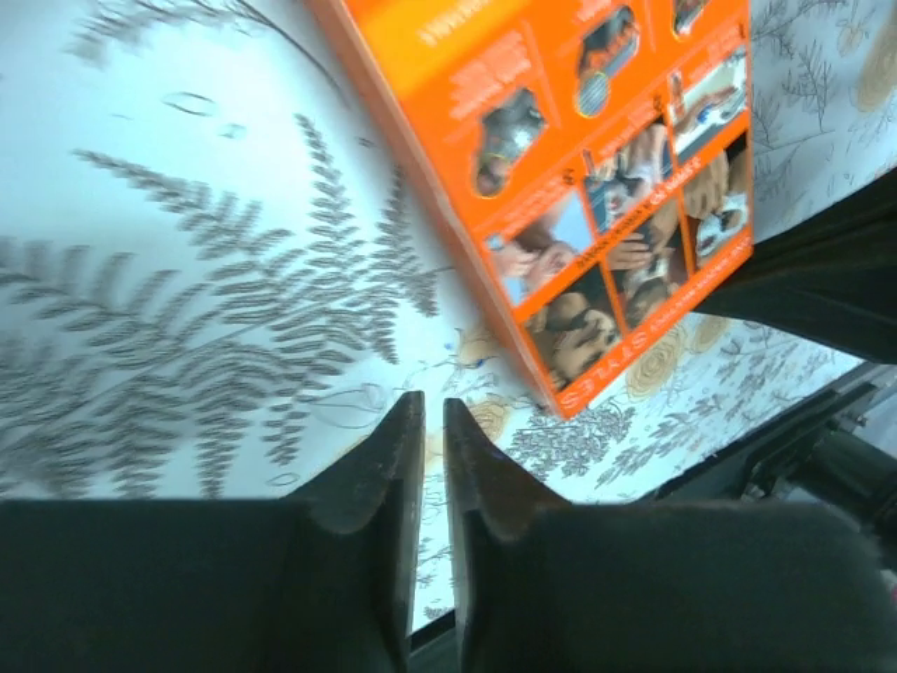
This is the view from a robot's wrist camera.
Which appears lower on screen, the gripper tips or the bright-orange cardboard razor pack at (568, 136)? The gripper tips are lower in the 2D image.
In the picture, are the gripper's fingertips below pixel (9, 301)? Yes.
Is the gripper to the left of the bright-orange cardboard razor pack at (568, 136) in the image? Yes
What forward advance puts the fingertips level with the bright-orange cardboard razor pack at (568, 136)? The bright-orange cardboard razor pack at (568, 136): 4.1 cm.
